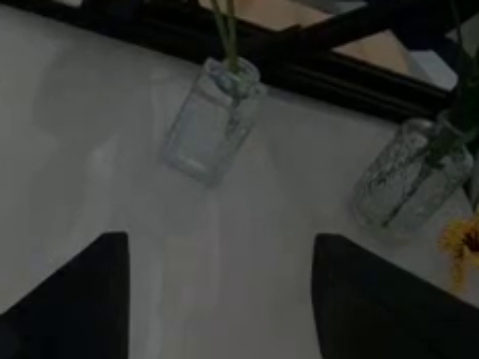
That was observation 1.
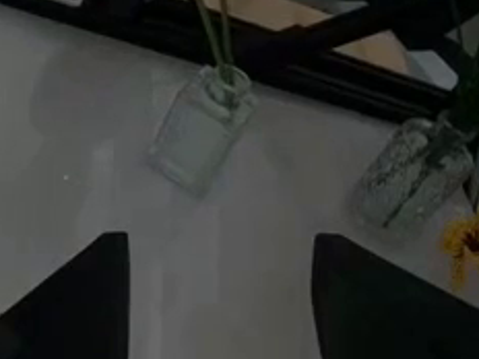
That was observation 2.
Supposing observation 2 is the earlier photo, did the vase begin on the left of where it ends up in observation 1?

no

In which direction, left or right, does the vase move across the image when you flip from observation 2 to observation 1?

left

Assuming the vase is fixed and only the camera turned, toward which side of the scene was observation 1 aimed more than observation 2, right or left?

right

